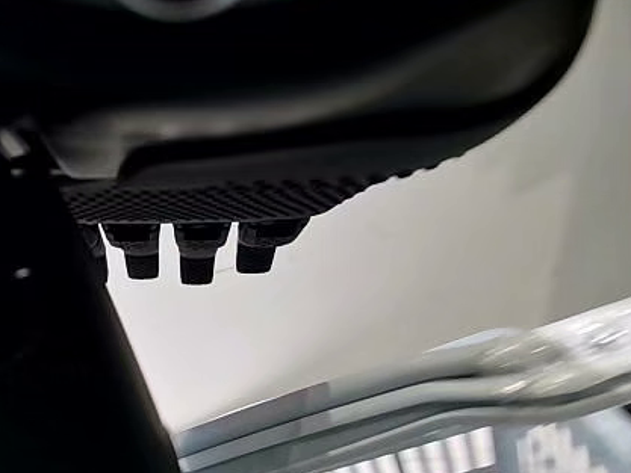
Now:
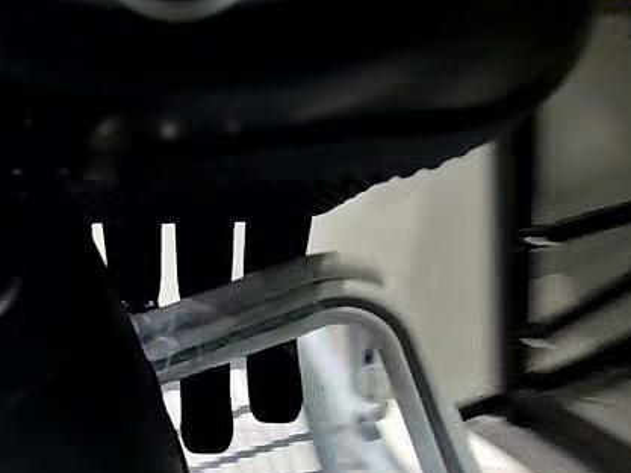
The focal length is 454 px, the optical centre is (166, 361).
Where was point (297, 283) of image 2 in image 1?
moved
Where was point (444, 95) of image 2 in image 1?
on the gripper
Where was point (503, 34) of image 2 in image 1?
on the gripper
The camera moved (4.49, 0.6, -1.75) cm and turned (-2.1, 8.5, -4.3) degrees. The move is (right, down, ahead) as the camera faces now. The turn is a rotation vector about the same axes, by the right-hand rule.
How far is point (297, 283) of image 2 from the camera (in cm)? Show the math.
Same point in image 1: it moved, so can't triangulate
Estimated depth ≈ 9.3 cm
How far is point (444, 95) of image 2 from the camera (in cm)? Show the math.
Same point in image 1: it moves with the camera, so can't triangulate
Estimated depth ≈ 4.9 cm
